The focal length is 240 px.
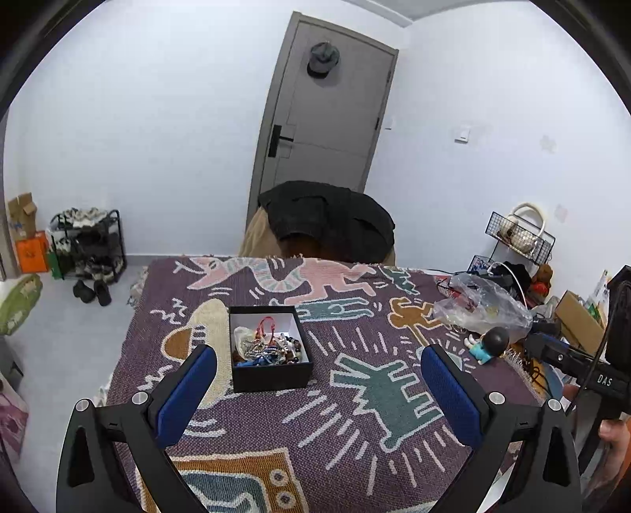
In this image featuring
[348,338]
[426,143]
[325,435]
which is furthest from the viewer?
[426,143]

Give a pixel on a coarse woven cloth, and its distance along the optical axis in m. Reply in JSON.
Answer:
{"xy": [355, 426], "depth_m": 0.277}

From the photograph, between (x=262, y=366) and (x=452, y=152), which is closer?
(x=262, y=366)

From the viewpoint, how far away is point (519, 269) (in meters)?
0.670

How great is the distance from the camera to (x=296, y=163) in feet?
5.280

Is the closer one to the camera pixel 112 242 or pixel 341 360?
pixel 341 360

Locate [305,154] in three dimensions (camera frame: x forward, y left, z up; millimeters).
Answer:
(1594, 85, 859)

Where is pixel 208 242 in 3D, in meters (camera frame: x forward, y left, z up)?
(1.718, 0.833, 0.249)

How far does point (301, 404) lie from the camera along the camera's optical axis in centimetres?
29.4

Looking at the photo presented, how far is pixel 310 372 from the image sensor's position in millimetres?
300

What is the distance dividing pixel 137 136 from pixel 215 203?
79.1 cm

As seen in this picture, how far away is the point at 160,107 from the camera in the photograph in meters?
1.054

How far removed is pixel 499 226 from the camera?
2.414 feet

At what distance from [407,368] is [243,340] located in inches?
11.10

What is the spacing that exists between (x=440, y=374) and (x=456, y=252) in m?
1.181

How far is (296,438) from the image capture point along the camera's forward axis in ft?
0.811

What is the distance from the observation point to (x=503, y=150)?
740mm

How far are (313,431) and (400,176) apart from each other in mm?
1562
